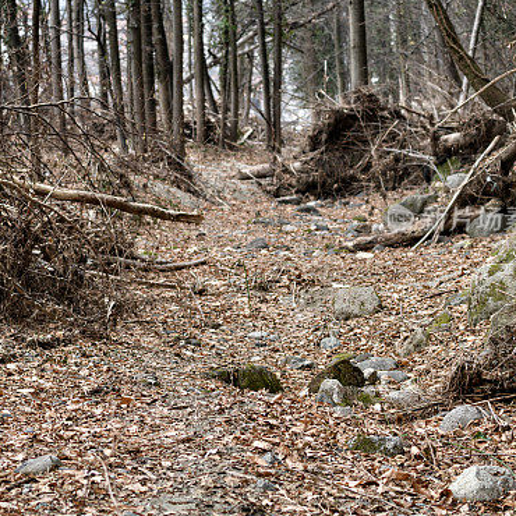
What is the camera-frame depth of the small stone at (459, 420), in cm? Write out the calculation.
Edge pixels: (439, 429), (480, 408)
Physical size across the line of sight ~ 26.2 cm
Size in the image = sqrt((480 - 439)**2 + (429 - 408)**2) = 46 px
Focal length ~ 870 px
Distance = focal length * physical size / size in the image = 870 * 26.2 / 46 = 495.5 cm
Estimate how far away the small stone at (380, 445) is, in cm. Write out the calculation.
Edge pixels: (351, 444), (404, 448)
Physical size across the line of sight ~ 28.7 cm
Size in the image = sqrt((404 - 351)**2 + (448 - 444)**2) = 53 px
Distance = focal length * physical size / size in the image = 870 * 28.7 / 53 = 471.1 cm
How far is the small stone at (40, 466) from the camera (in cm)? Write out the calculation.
Edge pixels: (15, 472), (59, 459)
Physical size across the line of sight ~ 21.7 cm
Size in the image = sqrt((59 - 15)**2 + (472 - 459)**2) = 46 px
Distance = focal length * physical size / size in the image = 870 * 21.7 / 46 = 410.4 cm
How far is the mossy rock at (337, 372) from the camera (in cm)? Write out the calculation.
Edge pixels: (308, 385), (364, 378)
Physical size across the line of sight ~ 37.3 cm
Size in the image = sqrt((364 - 308)**2 + (385 - 378)**2) = 56 px
Distance = focal length * physical size / size in the image = 870 * 37.3 / 56 = 579.5 cm
